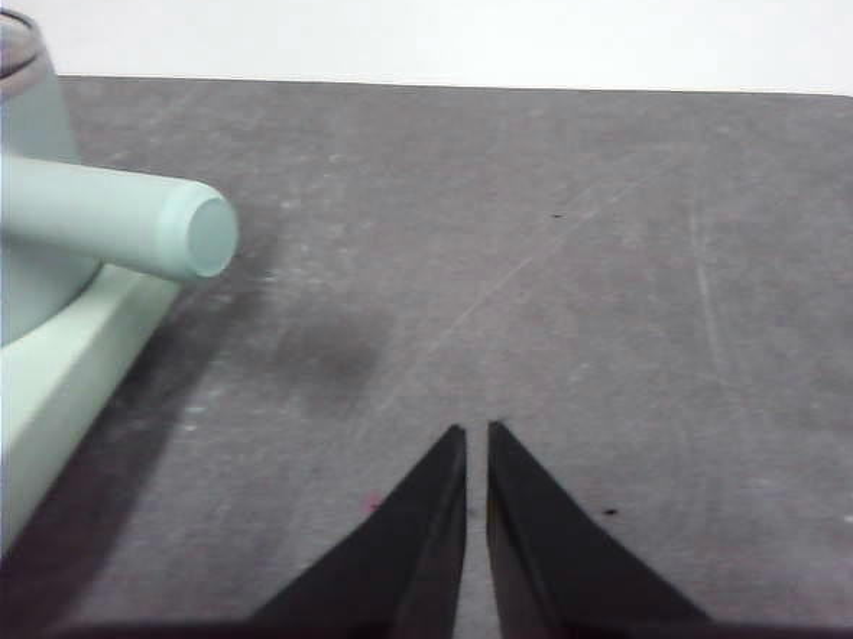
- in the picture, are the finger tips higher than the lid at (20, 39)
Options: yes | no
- no
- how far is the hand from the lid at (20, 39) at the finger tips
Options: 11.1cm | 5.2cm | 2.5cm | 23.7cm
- 23.7cm
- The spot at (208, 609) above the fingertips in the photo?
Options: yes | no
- no
